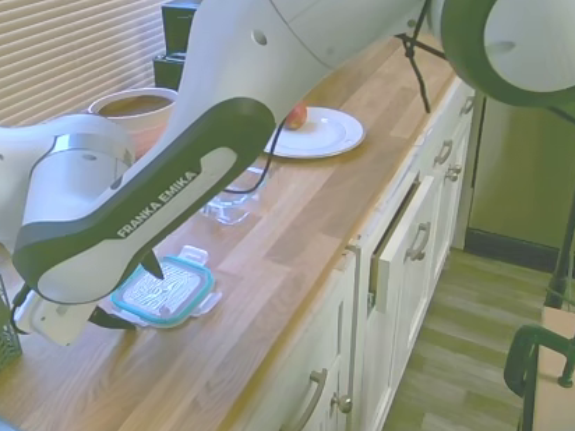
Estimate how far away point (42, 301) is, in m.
0.594
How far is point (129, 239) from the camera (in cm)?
43.4
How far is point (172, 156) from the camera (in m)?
0.395
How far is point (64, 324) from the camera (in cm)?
62.5
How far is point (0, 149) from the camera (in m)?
0.493
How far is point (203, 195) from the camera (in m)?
0.422
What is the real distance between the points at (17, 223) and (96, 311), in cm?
19.9
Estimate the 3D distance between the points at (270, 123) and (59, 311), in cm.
36.7
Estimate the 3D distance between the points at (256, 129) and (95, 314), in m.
0.397
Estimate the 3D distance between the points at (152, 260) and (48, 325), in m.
0.170
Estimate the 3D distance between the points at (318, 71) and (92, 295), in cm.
26.1
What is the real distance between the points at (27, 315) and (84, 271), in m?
0.202
